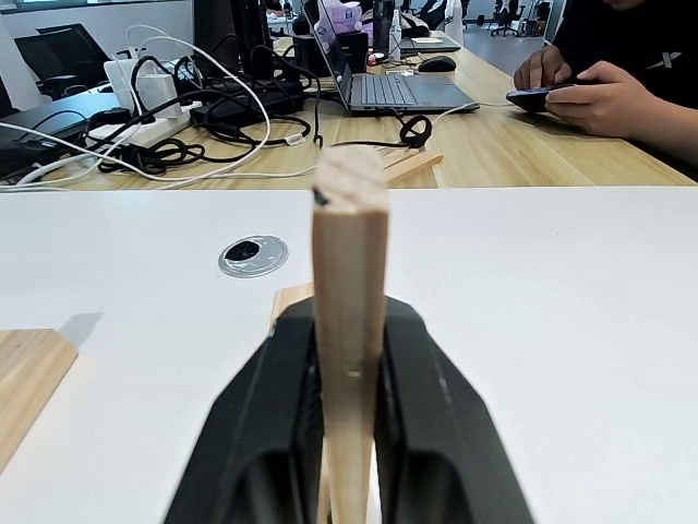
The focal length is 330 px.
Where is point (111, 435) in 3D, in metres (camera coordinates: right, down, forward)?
(-0.120, 0.078, 0.168)

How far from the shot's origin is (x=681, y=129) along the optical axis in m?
0.425

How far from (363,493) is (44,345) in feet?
0.655

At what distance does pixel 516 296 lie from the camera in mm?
233

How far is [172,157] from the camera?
472 mm

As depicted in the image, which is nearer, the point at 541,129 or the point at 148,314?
the point at 148,314

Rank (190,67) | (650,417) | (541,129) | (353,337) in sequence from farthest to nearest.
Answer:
(190,67), (541,129), (650,417), (353,337)

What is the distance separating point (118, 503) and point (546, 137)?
62.2cm

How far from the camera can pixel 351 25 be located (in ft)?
3.123

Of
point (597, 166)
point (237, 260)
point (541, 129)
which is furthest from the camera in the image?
point (541, 129)

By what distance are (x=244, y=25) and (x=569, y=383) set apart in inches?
42.19

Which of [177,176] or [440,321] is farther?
[177,176]

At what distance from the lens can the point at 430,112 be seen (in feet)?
2.064

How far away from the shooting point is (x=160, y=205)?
13.94 inches

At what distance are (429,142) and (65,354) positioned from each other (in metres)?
0.493

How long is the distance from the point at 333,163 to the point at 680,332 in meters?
0.255

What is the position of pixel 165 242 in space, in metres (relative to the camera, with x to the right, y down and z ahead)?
(-0.166, -0.035, 0.300)

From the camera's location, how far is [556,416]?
167mm

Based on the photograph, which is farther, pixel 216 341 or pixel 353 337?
pixel 216 341

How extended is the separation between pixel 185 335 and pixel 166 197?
223mm

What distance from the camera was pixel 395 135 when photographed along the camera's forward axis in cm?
53.3

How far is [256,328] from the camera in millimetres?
219

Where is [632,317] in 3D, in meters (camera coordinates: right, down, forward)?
(0.183, 0.023, 0.214)
